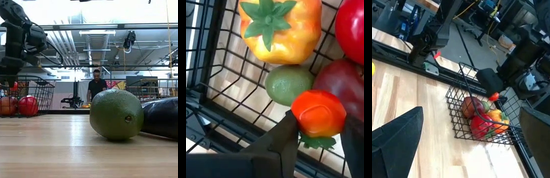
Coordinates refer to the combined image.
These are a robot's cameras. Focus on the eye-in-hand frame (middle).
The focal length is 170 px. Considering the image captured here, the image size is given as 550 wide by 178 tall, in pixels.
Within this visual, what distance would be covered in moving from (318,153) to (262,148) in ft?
0.67

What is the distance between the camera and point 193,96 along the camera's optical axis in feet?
0.84

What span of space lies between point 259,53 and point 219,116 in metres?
0.14

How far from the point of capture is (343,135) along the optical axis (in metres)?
0.09

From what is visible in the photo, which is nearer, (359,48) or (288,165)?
(288,165)

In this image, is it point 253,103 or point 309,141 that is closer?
point 309,141

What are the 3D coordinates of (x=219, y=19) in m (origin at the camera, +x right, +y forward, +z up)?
(-0.067, 0.218, 0.085)

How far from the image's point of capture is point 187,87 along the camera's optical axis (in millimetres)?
261

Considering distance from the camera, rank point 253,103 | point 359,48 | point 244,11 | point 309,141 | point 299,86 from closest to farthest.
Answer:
point 309,141 < point 359,48 < point 244,11 < point 299,86 < point 253,103

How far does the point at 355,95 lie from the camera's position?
0.13 m

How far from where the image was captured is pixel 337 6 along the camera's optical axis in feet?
0.54

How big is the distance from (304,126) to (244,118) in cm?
19.0

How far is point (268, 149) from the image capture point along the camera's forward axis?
62mm

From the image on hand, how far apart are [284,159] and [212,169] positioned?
0.03 metres

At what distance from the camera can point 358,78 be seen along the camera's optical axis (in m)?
0.13

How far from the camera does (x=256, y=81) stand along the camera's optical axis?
23.7 centimetres

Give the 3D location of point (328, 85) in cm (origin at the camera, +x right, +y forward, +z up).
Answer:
(4.6, 13.9, 0.3)
